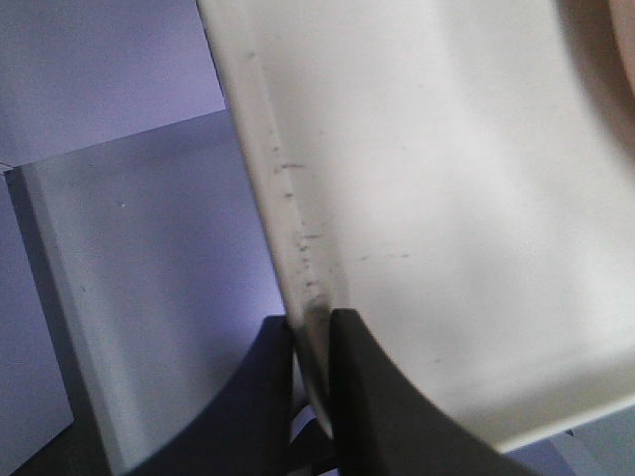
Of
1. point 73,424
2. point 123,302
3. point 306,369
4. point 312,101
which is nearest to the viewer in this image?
point 306,369

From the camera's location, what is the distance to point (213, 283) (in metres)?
1.032

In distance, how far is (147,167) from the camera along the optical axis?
3.279 feet

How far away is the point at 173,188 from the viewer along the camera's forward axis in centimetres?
100.9

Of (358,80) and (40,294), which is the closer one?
(358,80)

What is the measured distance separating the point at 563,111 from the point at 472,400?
0.084 meters

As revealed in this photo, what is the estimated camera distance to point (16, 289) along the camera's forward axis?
0.863 m

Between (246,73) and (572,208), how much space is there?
97 millimetres

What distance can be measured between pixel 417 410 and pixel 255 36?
0.097 meters

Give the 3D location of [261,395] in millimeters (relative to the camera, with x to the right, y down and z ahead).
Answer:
(-9, 25, 81)

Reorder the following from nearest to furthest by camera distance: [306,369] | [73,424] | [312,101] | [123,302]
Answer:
[306,369]
[312,101]
[73,424]
[123,302]

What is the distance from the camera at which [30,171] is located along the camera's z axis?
3.205 ft

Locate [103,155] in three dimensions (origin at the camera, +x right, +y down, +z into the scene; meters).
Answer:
(-0.418, -0.162, 0.992)

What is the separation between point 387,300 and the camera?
137 mm

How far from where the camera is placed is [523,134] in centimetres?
14.3

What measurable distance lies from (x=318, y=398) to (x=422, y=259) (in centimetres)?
4.8

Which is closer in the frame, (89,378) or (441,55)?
(441,55)

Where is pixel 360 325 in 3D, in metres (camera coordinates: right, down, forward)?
(0.009, 0.018, 0.109)

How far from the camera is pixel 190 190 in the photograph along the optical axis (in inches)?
39.89

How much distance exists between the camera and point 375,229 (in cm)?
13.6

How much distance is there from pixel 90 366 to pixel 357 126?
1.029 meters

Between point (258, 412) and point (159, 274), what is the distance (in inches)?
38.76

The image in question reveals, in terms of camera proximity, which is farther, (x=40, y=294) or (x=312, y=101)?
(x=40, y=294)
